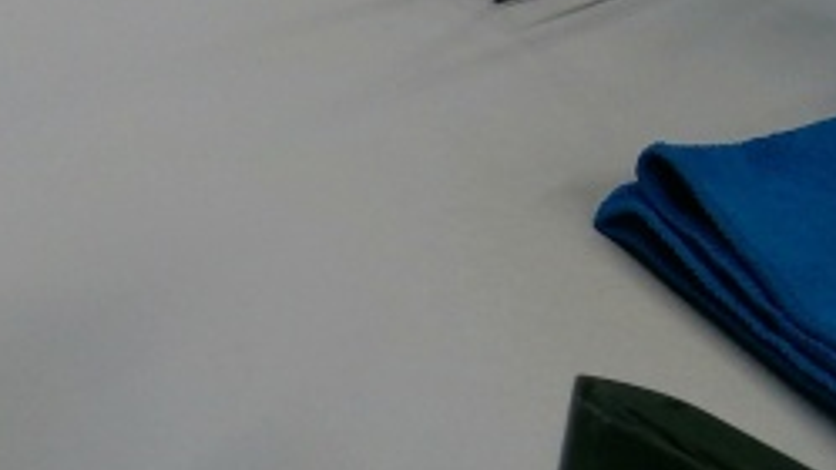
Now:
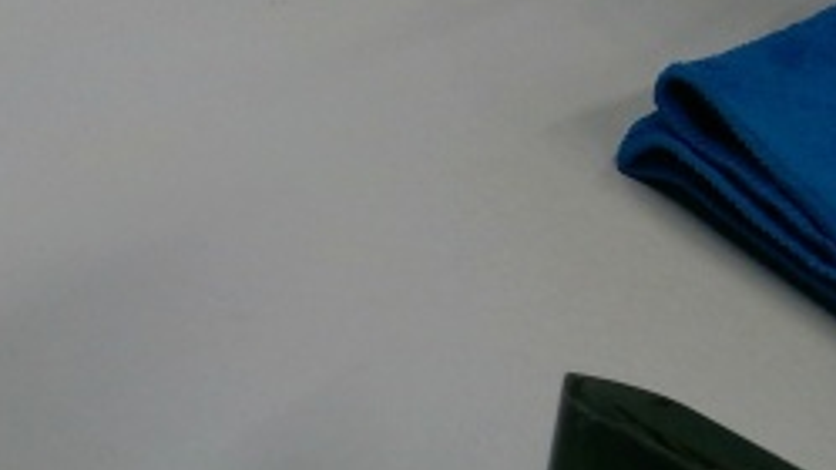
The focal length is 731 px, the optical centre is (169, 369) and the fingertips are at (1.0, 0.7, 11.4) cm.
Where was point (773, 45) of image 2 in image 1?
[753, 149]
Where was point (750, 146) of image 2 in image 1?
[716, 220]
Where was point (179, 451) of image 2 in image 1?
[174, 468]
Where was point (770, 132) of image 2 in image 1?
[739, 212]
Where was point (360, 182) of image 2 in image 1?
[348, 229]
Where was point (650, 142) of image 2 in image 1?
[625, 207]
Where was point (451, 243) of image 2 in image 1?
[434, 285]
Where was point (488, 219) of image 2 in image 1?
[470, 265]
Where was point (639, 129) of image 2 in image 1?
[617, 194]
